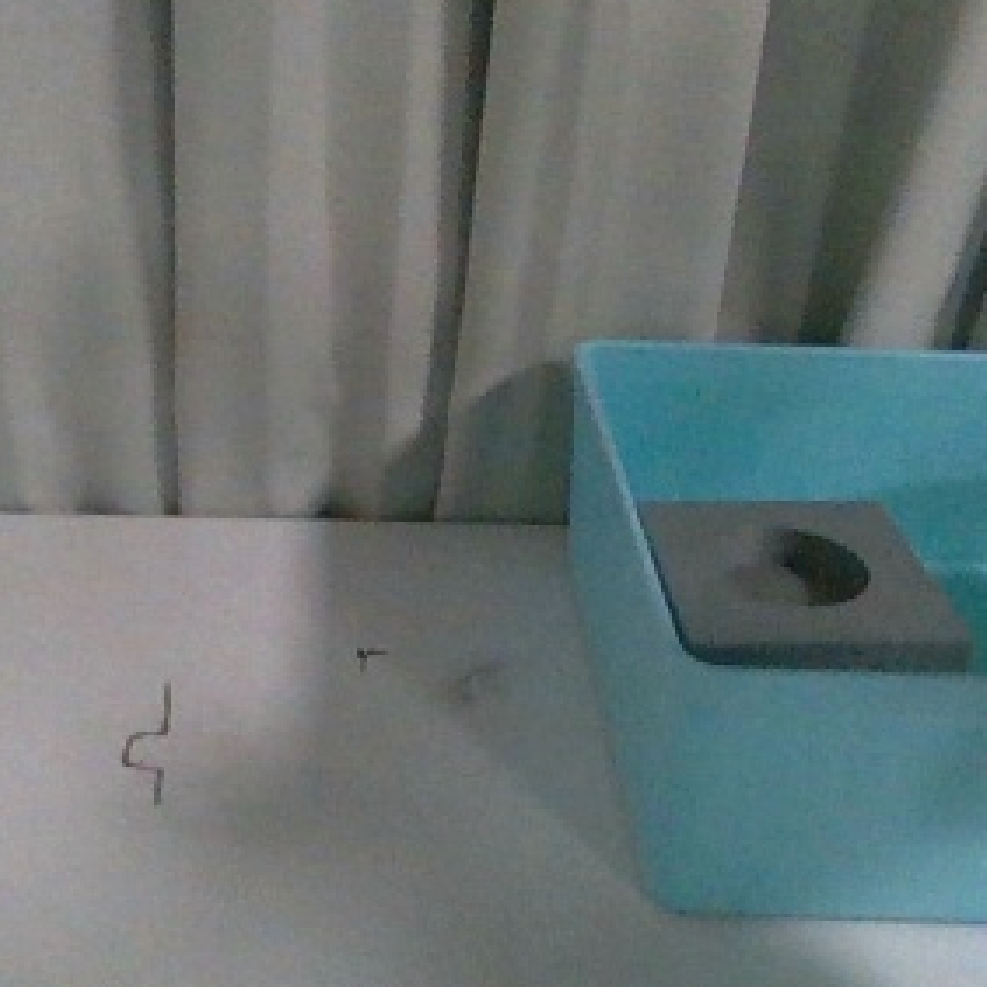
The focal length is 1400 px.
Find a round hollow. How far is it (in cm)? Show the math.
Pixel: (789, 568)
Opposite edges: (736, 565), (866, 565)
Size in pixels = 866 - 736 = 130 px
True size: about 4.3 cm
Depth = focal length * true size / size in pixels = 1400 * 4.3 / 130 = 46.3 cm
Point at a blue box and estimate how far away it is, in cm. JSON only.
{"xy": [873, 796], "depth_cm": 40.8}
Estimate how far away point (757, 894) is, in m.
0.437
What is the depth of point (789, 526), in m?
0.497
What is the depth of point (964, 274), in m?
0.592
